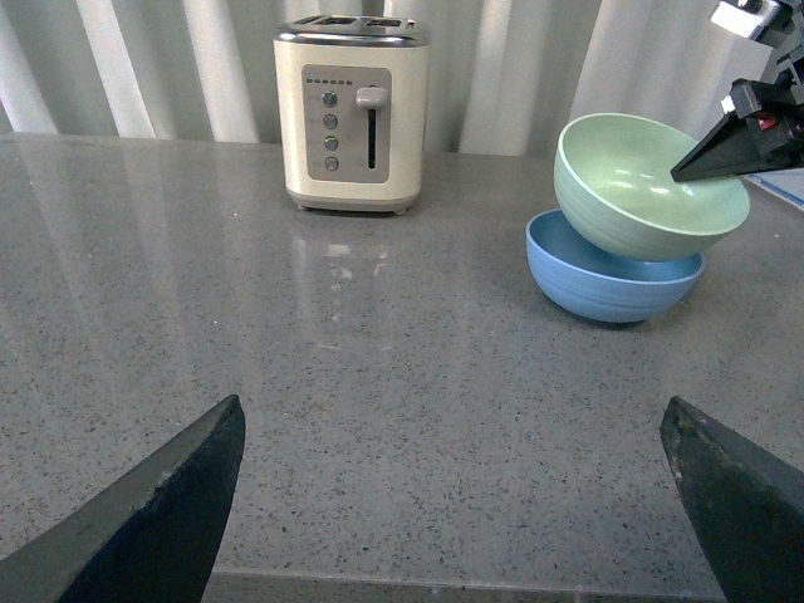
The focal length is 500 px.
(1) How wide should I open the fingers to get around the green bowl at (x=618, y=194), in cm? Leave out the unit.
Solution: 13.4
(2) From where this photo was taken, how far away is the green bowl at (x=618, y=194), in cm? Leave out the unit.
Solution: 42.2
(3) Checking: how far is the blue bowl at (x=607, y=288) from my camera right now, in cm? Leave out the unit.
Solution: 34.8
